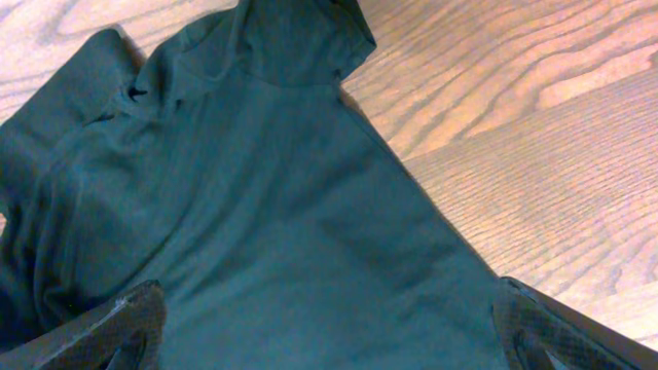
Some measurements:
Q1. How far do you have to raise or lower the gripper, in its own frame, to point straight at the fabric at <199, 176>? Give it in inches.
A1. 2.3 inches down

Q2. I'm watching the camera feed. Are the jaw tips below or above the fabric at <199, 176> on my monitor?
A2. below

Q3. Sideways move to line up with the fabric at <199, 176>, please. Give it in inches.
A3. 4.9 inches to the left

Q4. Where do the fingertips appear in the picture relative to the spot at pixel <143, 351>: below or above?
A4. above

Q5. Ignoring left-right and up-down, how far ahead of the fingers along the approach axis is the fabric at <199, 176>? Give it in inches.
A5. about 8.9 inches

